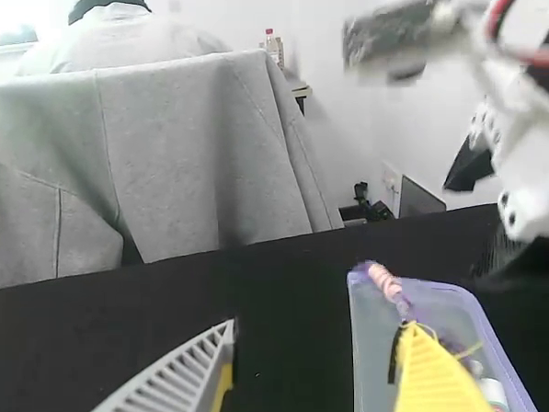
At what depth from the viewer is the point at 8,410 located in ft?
1.14

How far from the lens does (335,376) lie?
343mm

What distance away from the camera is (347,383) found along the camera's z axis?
338 millimetres

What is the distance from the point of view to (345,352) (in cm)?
36.3

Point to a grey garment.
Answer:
(158, 150)

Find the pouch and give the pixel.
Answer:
(453, 305)
